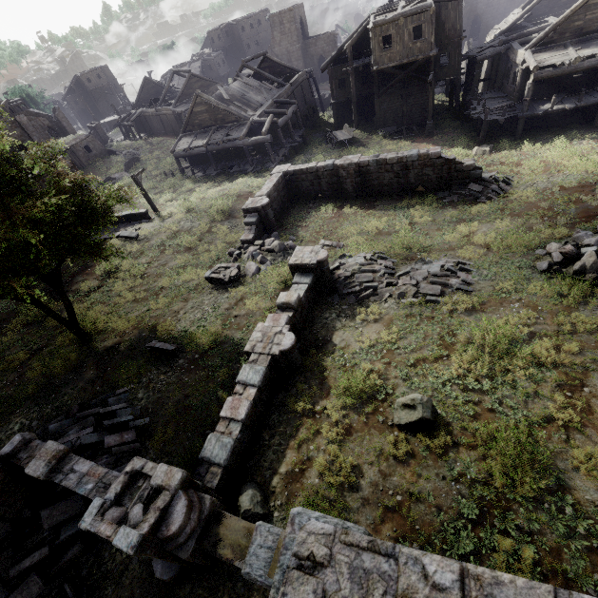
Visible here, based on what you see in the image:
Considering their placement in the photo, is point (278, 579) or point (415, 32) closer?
point (278, 579)

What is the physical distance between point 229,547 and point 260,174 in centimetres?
2685

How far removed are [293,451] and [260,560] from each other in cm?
352

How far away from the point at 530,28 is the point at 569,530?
3862 cm

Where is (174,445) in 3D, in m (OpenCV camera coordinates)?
(-3.95, 4.63, 9.61)

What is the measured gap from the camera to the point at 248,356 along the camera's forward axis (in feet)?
34.1

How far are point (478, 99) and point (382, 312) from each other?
79.0 ft

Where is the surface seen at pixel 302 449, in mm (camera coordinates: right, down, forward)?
(104, 4160, 8434)

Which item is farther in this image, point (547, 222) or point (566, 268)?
point (547, 222)

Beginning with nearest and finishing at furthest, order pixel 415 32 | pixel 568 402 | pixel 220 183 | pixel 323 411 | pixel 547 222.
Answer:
pixel 568 402 < pixel 323 411 < pixel 547 222 < pixel 220 183 < pixel 415 32

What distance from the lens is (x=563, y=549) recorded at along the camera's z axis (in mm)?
5308

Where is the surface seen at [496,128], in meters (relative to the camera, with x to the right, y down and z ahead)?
(16.69, -14.39, 25.78)

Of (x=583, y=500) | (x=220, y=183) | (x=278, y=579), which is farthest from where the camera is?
(x=220, y=183)

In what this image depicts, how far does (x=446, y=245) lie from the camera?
577 inches

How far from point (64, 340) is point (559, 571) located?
1872 cm

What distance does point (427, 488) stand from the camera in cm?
670

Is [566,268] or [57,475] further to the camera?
[566,268]

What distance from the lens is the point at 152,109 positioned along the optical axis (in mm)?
42642

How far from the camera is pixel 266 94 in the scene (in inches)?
1236

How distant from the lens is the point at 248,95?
30.5 metres

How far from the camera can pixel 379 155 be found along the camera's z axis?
19127 millimetres

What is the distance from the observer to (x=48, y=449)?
7.57 meters

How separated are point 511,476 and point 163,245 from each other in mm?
20652
